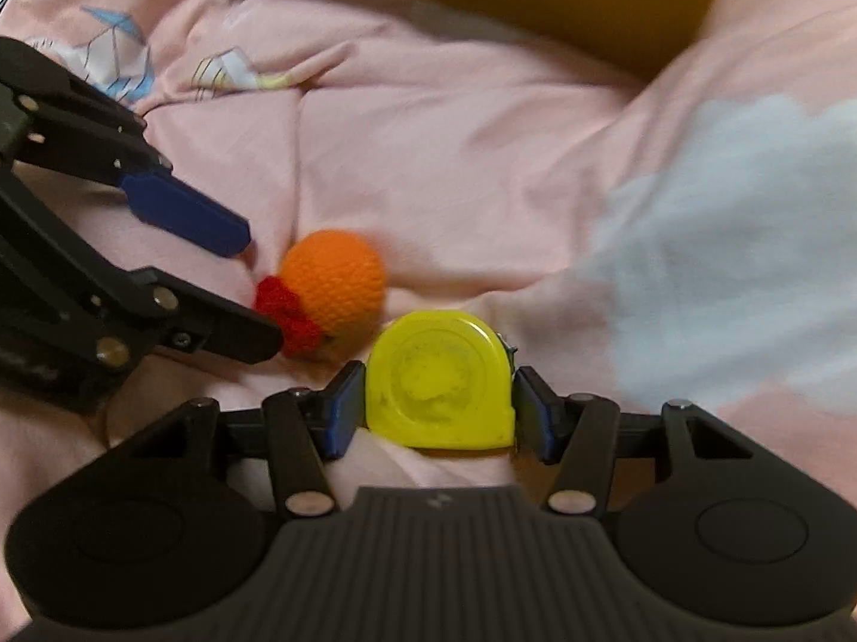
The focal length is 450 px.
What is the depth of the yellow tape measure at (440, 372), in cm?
14.5
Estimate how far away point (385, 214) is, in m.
0.19
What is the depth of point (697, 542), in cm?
4.3
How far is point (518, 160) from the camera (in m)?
0.20
